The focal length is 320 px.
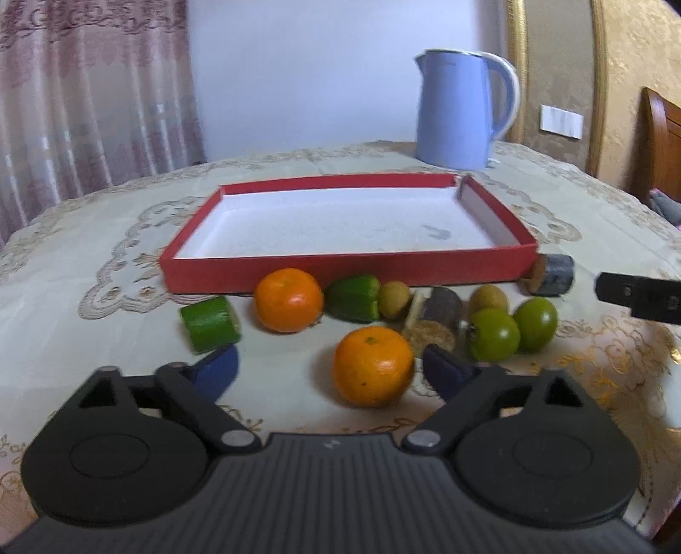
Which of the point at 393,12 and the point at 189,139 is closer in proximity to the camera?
the point at 393,12

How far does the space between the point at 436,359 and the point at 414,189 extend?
305 millimetres

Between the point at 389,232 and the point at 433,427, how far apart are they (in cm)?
26.7

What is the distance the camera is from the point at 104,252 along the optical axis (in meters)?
0.324

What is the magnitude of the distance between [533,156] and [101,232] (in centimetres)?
95.6

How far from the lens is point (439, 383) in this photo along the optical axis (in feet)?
0.381

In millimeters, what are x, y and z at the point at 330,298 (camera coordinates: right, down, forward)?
(-1, 19, 217)

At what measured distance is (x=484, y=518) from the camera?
0.036m

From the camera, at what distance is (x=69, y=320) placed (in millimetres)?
217

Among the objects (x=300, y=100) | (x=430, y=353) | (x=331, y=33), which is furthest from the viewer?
(x=300, y=100)

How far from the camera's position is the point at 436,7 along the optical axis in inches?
30.32

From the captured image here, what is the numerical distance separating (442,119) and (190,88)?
3.669 ft

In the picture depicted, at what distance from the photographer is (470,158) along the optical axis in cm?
52.4

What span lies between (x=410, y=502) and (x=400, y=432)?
10.8 centimetres

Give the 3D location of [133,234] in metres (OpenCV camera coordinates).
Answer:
(-0.261, -0.047, 0.358)

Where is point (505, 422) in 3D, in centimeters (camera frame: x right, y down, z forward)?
(4.0, 3.5, 5.9)

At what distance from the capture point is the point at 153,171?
3.508 feet

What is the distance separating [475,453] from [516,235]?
0.873ft

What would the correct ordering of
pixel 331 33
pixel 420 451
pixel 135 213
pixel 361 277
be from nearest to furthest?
pixel 420 451
pixel 361 277
pixel 135 213
pixel 331 33

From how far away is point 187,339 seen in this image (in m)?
0.203

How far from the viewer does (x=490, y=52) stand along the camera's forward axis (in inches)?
32.09

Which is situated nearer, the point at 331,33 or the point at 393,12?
the point at 393,12
